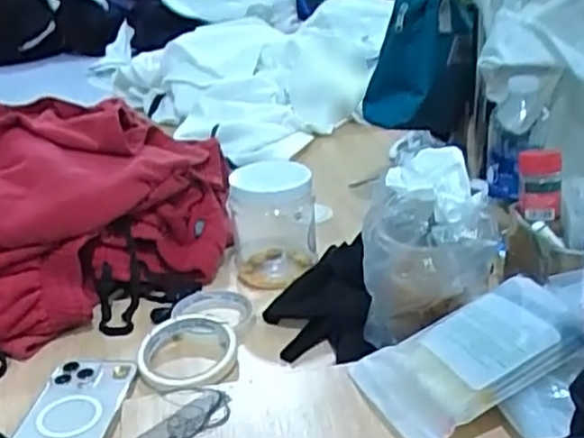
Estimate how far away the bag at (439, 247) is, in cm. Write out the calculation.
Edges: (426, 147), (425, 327)
Real size ≈ 15.5 cm
Apparent size = sqrt((426 - 425)^2 + (327 - 147)^2) = 180 px
Focal length ≈ 700 px
Depth = focal length * real size / apparent size = 700 * 15.5 / 180 = 60.3 cm
